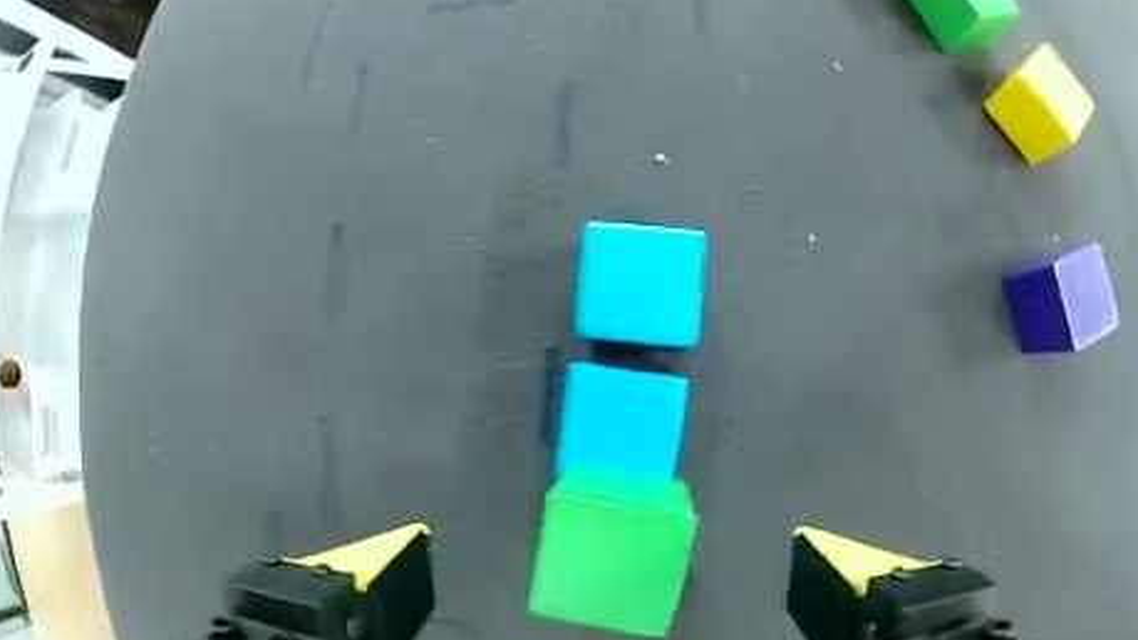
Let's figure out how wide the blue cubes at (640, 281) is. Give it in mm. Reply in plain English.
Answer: A grasp on the blue cubes at (640, 281) requires a jaw opening of about 31mm.
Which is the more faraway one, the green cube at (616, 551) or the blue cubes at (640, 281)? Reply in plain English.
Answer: In terms of distance to the camera, between the green cube at (616, 551) and the blue cubes at (640, 281) the larger belongs to the blue cubes.
